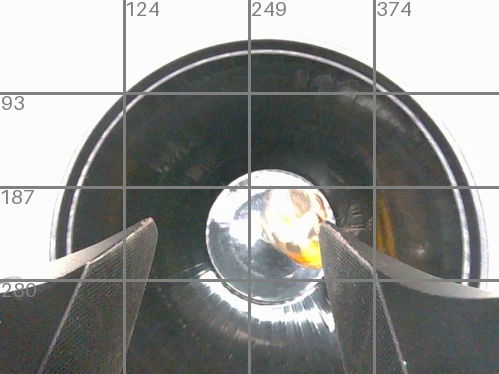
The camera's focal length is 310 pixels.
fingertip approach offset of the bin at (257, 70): 109 millimeters
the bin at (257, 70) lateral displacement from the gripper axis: right by 11 millimeters
